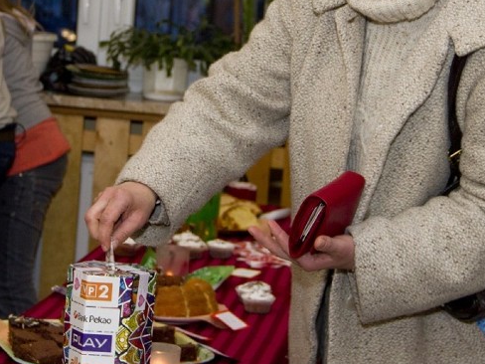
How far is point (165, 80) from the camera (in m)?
3.754
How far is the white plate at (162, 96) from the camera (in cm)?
373.0
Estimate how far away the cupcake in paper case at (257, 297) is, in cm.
209.8
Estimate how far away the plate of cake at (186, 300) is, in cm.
197.7
